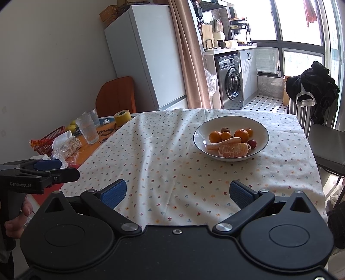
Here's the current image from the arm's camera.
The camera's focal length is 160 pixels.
Give the depth of the white bowl @ [261, 128] relative to the camera.
40.6 centimeters.
Give me the difference in range between the small brown fruit @ [225, 130] and the peeled orange @ [234, 150], the first being farther.
8.2 centimeters.
When you look at this photo, can you tell me which of the two, the point at [153, 39] or the desk @ [150, 163], is positioned farther away from the camera that took it?
The point at [153, 39].
How far is the point at [146, 11] from where the picture was taken?
87.9 centimeters.
